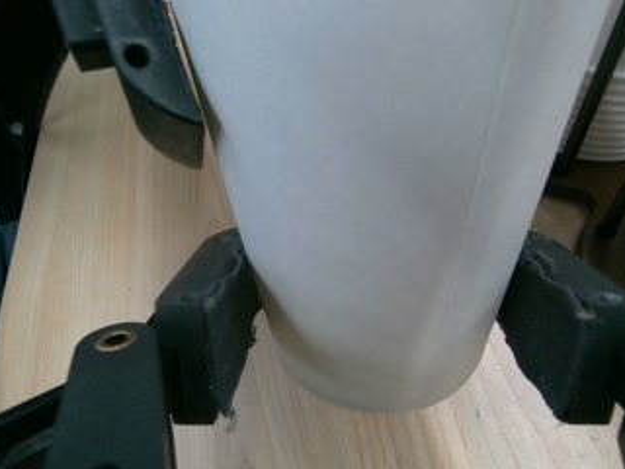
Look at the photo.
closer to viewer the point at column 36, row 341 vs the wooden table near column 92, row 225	the point at column 36, row 341
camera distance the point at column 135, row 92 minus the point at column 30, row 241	-202 millimeters
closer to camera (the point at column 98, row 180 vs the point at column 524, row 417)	the point at column 524, row 417
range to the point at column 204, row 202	260 millimeters
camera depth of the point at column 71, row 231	270 millimeters
